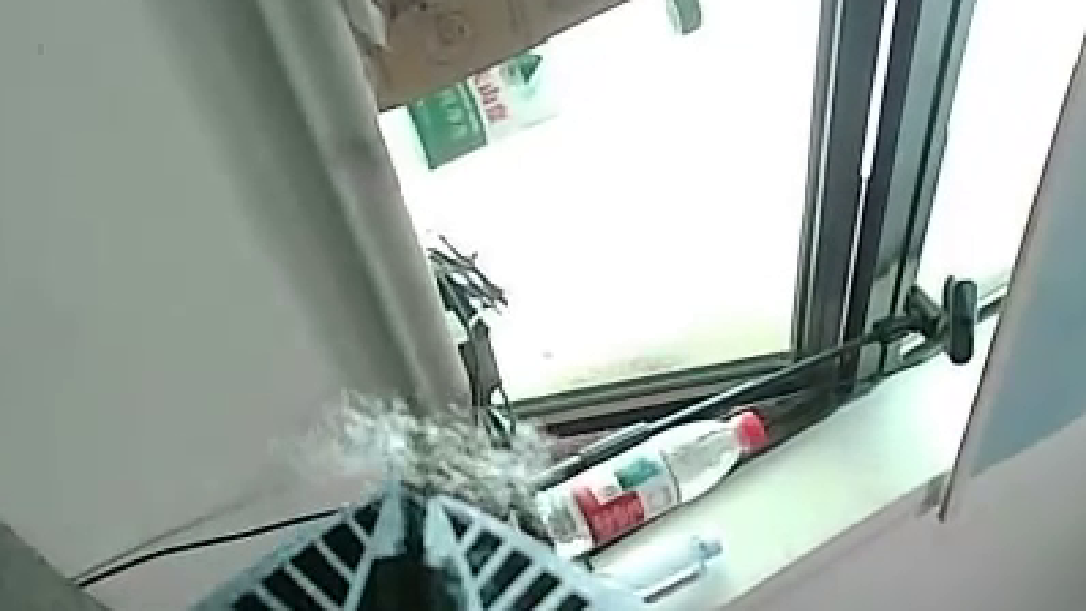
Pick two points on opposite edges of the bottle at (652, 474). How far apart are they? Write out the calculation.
Real span ≈ 5.5 cm
Edges: (638, 446), (669, 507)
Apparent span = sqrt((669 - 638)^2 + (507 - 446)^2) = 68 px
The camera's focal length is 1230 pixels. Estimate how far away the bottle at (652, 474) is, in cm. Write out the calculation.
Depth = focal length * real span / apparent span = 1230 * 5.5 / 68 = 99.5 cm
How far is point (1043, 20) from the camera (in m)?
0.789
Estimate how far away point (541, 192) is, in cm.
79.3
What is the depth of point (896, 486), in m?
1.024
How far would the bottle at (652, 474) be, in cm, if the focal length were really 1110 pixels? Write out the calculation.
Depth = focal length * real span / apparent span = 1110 * 5.5 / 68 = 89.8 cm
